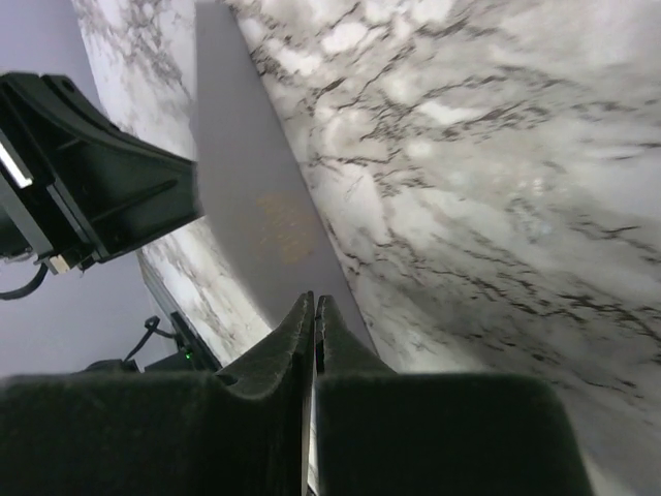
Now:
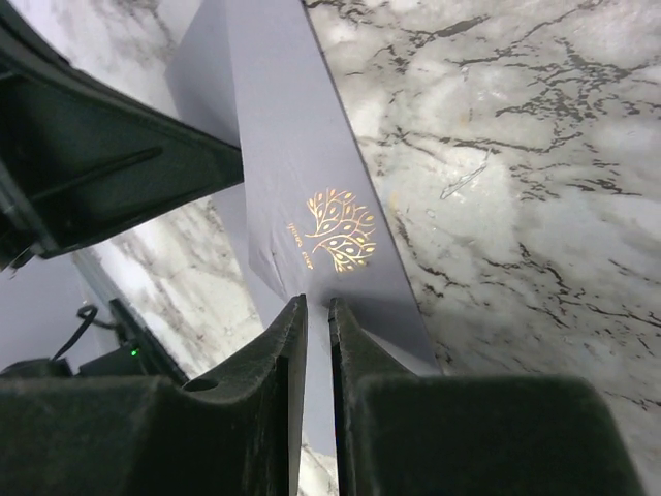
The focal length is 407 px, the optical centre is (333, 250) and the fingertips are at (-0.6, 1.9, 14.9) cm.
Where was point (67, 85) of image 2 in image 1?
[111, 143]
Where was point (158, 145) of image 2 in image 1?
[174, 178]
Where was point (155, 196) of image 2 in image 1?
[173, 216]
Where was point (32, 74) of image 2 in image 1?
[89, 139]
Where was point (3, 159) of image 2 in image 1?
[72, 195]
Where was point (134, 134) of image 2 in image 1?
[157, 172]
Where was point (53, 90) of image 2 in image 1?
[102, 148]
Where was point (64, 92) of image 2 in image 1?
[109, 148]
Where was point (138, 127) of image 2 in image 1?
[159, 167]
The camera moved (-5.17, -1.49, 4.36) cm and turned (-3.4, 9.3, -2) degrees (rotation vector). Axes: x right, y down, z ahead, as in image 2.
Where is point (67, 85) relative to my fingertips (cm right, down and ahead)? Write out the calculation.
In image 1: (111, 143)
Lens distortion: small
Corrected for the turn = (111, 143) rotated by (3.4, -9.3, 2) degrees = (15, 93)
Disparity in x = 15 - 67 = -52 px
Pixels from centre = 15 - 333 = -318 px
Depth = (focal length * move right - pixels from centre * move ahead) / disparity = (407 * (-5.17) - (-318) * 4.36) / (-52) = (-2104.19 - (-1386.48)) / (-52) = -717.71 / (-52) = 13.8 cm
Right of the camera ~ -9.2 cm
Down from the camera ~ -5.7 cm
Offset = (right, down, depth) - fingertips = (-9.2, -5.7, 13.8) - (-0.6, 1.9, 14.9) = (-8.6, -7.6, -1.1) cm
Between the fingers? no
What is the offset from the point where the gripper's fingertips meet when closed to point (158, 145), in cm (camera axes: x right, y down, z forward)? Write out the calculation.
In image 1: (174, 178)
Lens distortion: small
Corrected for the turn = (174, 178) rotated by (3.4, -9.3, 2) degrees = (92, 138)
Disparity in x = 92 - 158 = -66 px
Pixels from centre = 92 - 333 = -241 px
Depth = (focal length * move right - pixels from centre * move ahead) / disparity = (407 * (-5.17) - (-241) * 4.36) / (-66) = (-2104.19 - (-1050.76)) / (-66) = -1053.43 / (-66) = 16.0 cm
Right of the camera = (x - centre x) * depth / focal length = (158 - 333) * 16.0 / 407 = -6.9 cm
Down from the camera = (y - centre y) * depth / focal length = (145 - 250) * 16.0 / 407 = -4.1 cm
Offset = (right, down, depth) - fingertips = (-6.9, -4.1, 16.0) - (-0.6, 1.9, 14.9) = (-6.3, -6.0, 1.1) cm
Between the fingers? no
